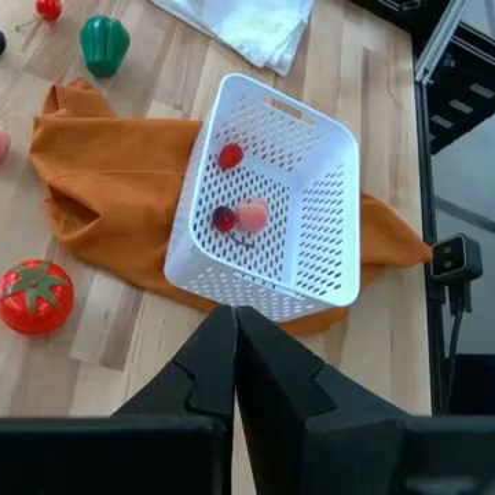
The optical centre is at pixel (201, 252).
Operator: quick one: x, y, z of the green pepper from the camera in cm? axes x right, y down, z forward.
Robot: (-9.3, -20.7, 43.2)
